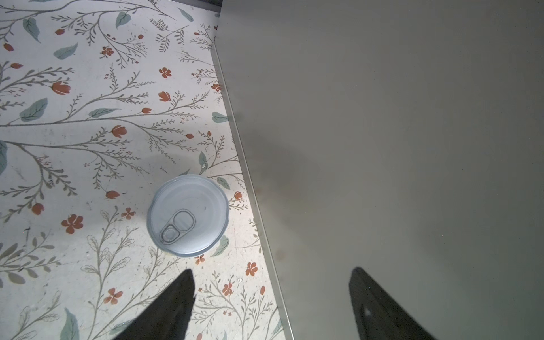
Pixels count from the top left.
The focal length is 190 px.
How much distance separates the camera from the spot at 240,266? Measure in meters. 0.249 m.
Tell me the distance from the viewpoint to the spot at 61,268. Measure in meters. 0.180 m.
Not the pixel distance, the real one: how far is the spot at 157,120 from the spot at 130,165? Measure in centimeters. 6.6 cm.
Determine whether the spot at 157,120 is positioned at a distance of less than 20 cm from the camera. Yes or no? No.
